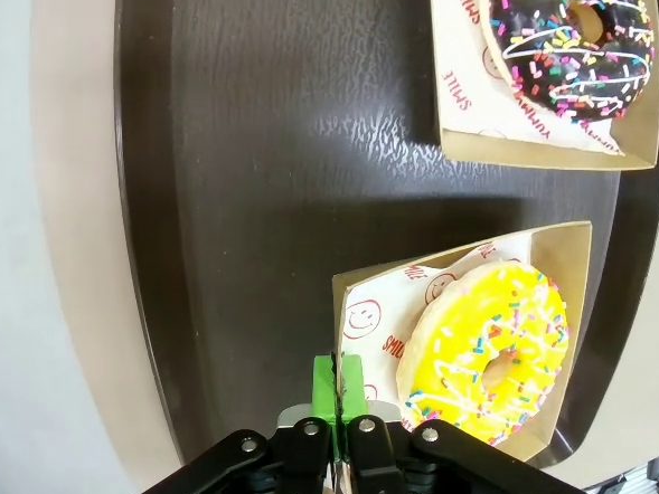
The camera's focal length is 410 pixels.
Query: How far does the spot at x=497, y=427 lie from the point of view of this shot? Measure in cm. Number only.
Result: 16.5
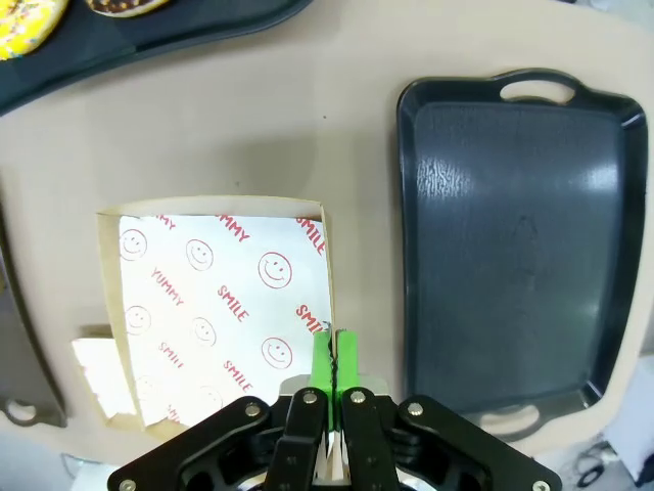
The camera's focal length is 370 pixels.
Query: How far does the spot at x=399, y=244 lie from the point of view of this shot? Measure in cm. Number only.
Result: 34.8
